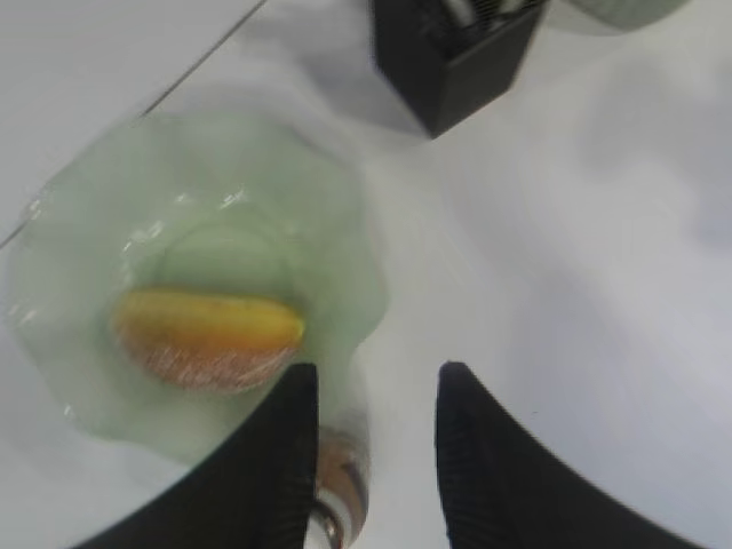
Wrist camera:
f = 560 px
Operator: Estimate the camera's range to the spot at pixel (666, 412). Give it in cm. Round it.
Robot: 37 centimeters
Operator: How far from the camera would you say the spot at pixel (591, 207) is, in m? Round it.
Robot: 0.39 meters
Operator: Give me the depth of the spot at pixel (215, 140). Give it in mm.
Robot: 354 millimeters
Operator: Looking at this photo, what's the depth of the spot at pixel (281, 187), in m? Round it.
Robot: 0.37 meters
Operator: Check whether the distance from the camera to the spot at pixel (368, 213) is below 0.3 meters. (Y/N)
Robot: N
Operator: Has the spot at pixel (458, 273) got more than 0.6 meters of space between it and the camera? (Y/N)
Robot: N
